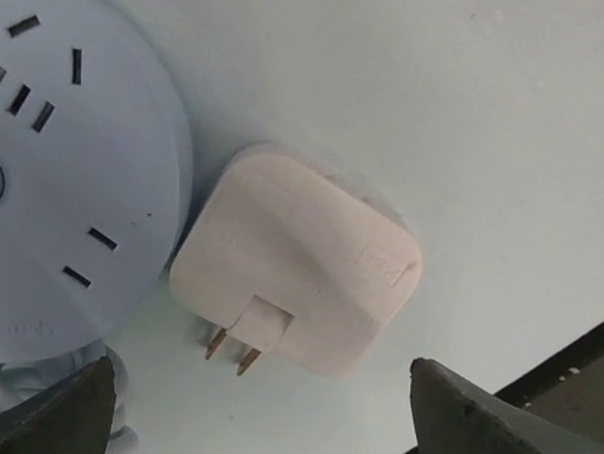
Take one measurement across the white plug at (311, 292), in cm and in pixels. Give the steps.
True span ≈ 6.5 cm
Edge pixels: (194, 223), (379, 333)
Span in the image = √((379 − 194)² + (333 − 223)²) = 215 px
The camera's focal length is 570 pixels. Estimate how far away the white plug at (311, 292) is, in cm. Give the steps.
Distance from the camera = focal length × true span / span in the image = 570 × 6.5 / 215 = 17.2 cm
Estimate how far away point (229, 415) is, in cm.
20.5
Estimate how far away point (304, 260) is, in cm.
16.2
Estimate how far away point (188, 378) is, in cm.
19.8
